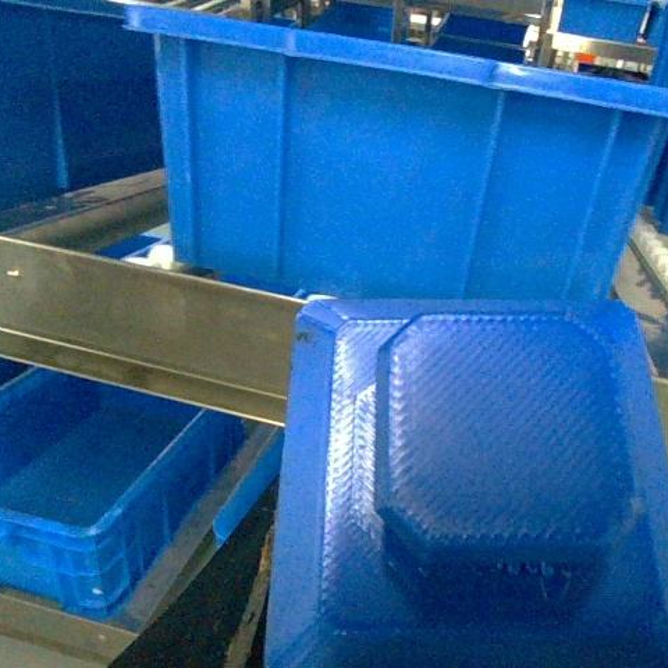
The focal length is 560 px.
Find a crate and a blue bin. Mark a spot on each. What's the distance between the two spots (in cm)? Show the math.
Crate: at (43, 528), depth ≈ 64.4 cm
Blue bin: at (340, 166), depth ≈ 35.0 cm
Gap in the image plane ≈ 49.4 cm
Depth gap = 64.4 - 35.0 = 29.4 cm
Total distance = sqrt(gap in the image plane^2 + depth gap^2) = sqrt(49.4^2 + 29.4^2) = 57.5 cm
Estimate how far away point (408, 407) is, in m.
0.064
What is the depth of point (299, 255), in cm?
38.3
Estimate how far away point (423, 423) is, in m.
0.063
